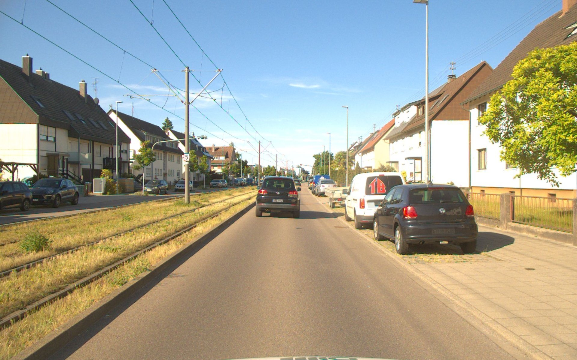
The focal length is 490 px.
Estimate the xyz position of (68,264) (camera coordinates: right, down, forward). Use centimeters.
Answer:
(-385, 143, 831)

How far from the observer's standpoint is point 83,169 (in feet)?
176

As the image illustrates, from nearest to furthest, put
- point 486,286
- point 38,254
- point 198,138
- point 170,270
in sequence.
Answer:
point 486,286, point 170,270, point 38,254, point 198,138

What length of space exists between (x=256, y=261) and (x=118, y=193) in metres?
41.1

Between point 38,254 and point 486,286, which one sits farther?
point 38,254

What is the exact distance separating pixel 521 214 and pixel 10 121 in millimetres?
43931

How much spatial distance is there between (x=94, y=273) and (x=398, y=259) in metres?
5.70

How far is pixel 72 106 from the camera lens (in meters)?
56.7

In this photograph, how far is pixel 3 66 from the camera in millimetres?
47415

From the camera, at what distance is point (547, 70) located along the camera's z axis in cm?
1270

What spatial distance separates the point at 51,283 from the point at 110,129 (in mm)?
60178

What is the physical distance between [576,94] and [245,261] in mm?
8551

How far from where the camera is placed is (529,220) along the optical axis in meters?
13.5

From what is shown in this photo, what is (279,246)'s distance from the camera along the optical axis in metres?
11.6

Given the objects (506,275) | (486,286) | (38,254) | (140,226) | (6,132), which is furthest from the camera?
(6,132)

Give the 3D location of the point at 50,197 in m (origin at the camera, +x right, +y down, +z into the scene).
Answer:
(-13.39, 1.10, 26.76)

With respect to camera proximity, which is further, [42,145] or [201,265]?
[42,145]

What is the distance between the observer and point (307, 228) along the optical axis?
16.1 meters

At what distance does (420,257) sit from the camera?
33.1ft

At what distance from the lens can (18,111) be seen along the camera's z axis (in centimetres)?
4403

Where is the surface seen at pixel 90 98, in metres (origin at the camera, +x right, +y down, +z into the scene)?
(-28.40, -10.54, 67.88)

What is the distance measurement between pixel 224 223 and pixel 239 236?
8.84 ft

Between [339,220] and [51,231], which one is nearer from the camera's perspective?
[51,231]
